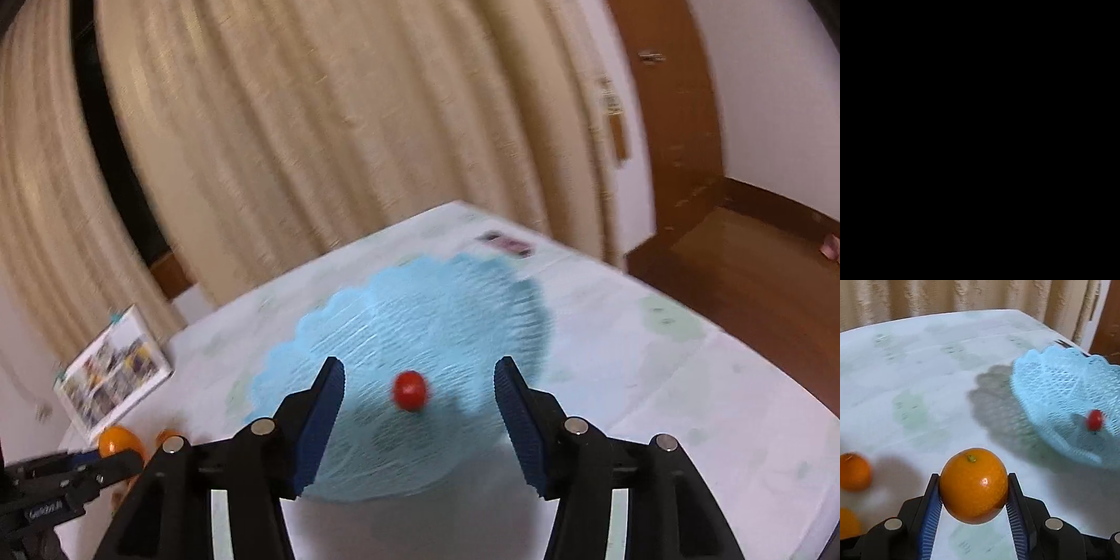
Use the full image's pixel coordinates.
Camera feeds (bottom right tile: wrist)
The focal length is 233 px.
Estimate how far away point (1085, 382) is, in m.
0.33
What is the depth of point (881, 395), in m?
0.30
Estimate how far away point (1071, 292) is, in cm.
81.0
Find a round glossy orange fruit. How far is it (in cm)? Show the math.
Location: (974, 485)
Edge pixels: (939, 487), (1008, 485)
Span in pixels = sqrt((1008 - 939)^2 + (487 - 485)^2) = 69 px
Actual span: about 3.2 cm
Distance from the camera = focal length * actual span / span in pixels = 233 * 3.2 / 69 = 10.8 cm
